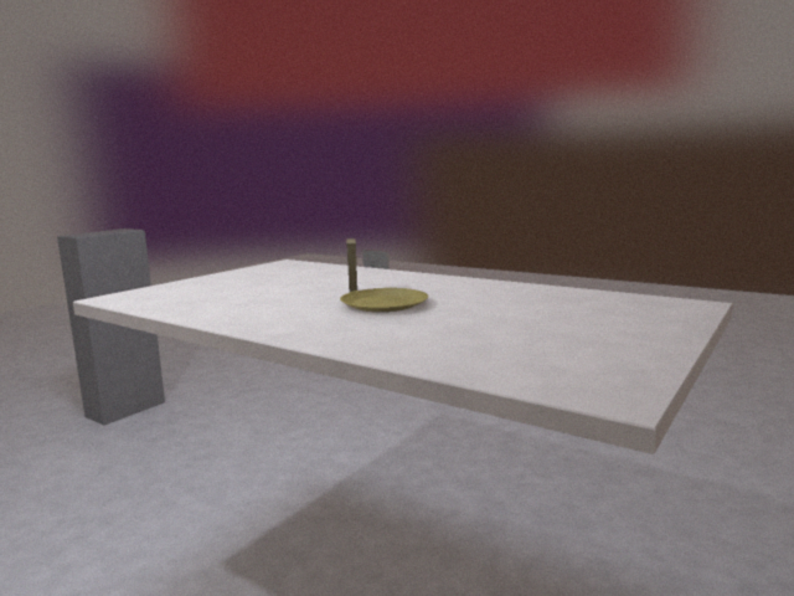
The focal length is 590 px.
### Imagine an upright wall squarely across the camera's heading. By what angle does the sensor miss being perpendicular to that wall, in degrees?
77

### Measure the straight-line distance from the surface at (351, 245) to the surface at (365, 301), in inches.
5

